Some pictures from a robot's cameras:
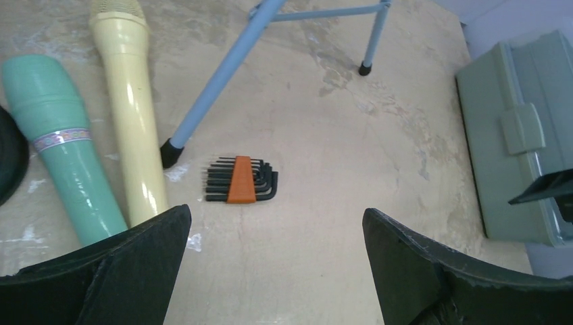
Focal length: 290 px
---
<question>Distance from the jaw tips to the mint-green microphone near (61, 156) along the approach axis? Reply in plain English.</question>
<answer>Close to 6.4 centimetres.</answer>
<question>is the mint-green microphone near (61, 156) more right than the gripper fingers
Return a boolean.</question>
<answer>false</answer>
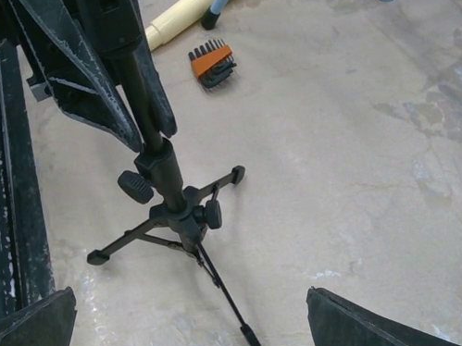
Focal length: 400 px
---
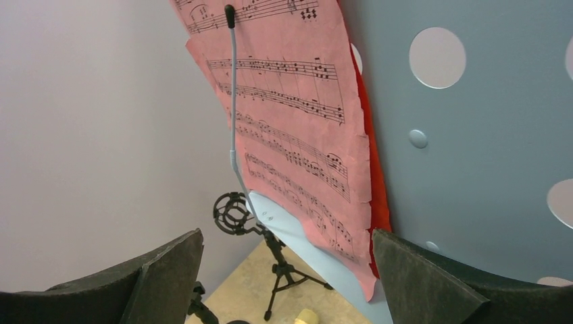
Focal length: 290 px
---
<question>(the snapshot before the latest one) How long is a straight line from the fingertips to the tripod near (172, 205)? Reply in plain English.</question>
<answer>About 13.1 centimetres straight-line.</answer>
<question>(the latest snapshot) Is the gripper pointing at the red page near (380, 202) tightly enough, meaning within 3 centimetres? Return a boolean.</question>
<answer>false</answer>
